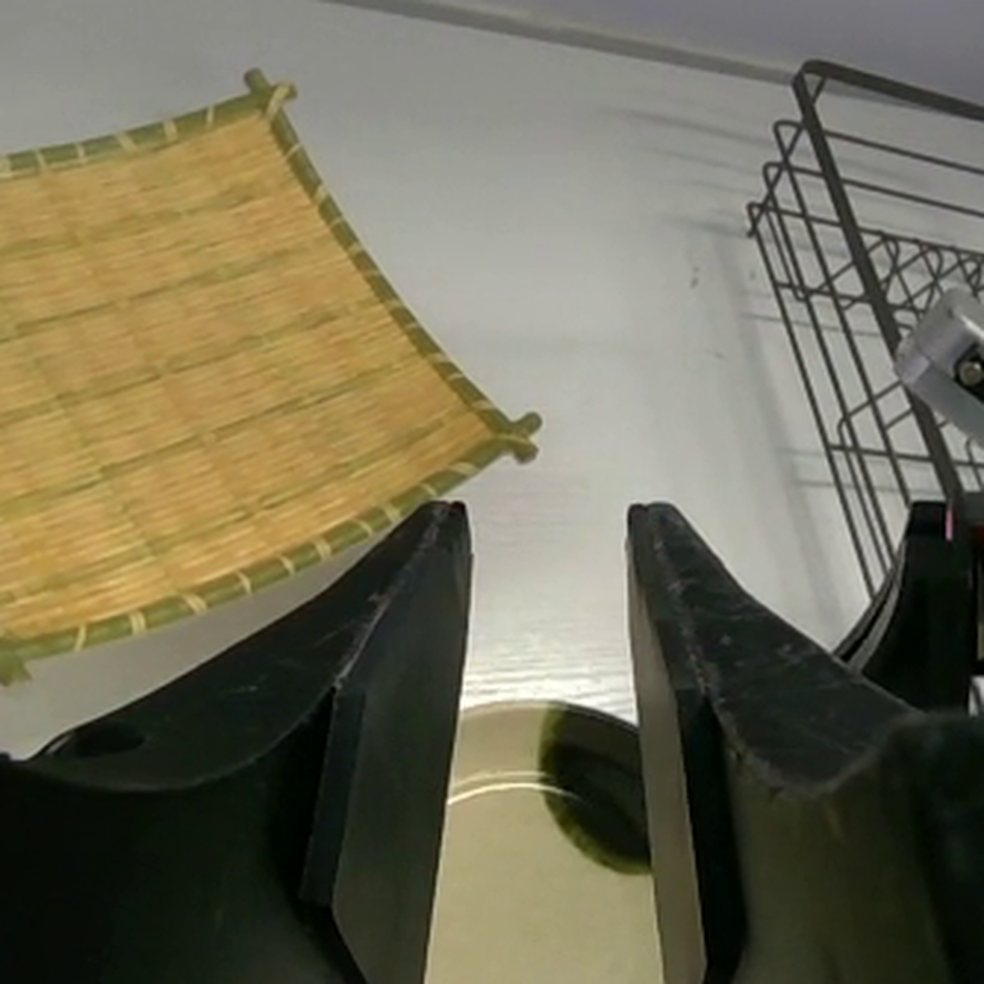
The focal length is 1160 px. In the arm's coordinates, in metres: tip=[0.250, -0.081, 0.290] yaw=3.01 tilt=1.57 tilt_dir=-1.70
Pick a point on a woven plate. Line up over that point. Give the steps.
Woven plate: pixel (125, 381)
Spot straight below the gripper: (199, 976)
Offset right in the image: about -0.069 m
Offset up in the image: about 0.187 m
Image right, in the arm's axes = (cos(yaw), sin(yaw)) = (cos(3.01), sin(3.01)) = (-0.991, 0.131)
Image up, in the arm's axes = (-sin(yaw), cos(yaw)) = (-0.131, -0.991)
Move = offset right * image right + offset up * image up = -0.069 * (-0.991, 0.131) + 0.187 * (-0.131, -0.991) = (0.044, -0.194) m
Target = tip + move = (0.250, -0.081) + (0.044, -0.194) = (0.294, -0.275) m
Length of the move = sqrt(0.044^2 + (-0.194)^2) = 0.199 m
Lined up already (within 0.02 m)? 0.199 >= 0.02, so no
